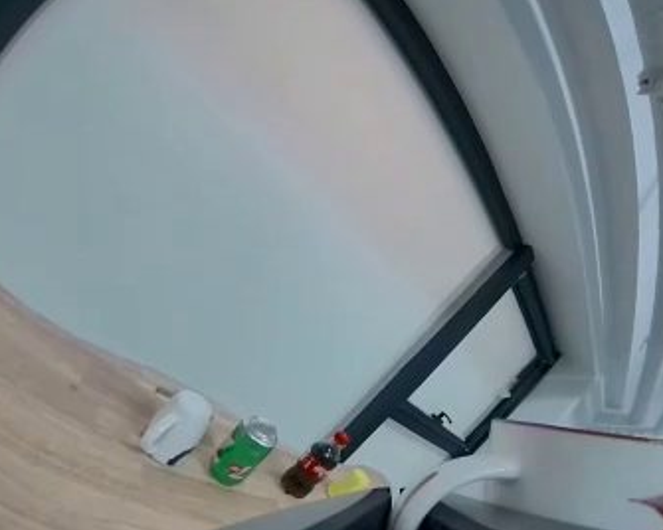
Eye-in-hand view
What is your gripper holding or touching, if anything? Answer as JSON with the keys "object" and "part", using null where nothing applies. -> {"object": "white mug", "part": "handle"}
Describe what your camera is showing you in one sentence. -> A tilted view shows a light wooden surface with a rounded white object, a green drink can, a small bottle of dark soda with a red cap and a yellow object, in front of a large pale panel with a dark frame, while a white mug is close to the camera at the lower right.
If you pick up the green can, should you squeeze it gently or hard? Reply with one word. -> Gently
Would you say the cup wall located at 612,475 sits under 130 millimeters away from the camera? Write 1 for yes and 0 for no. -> 1
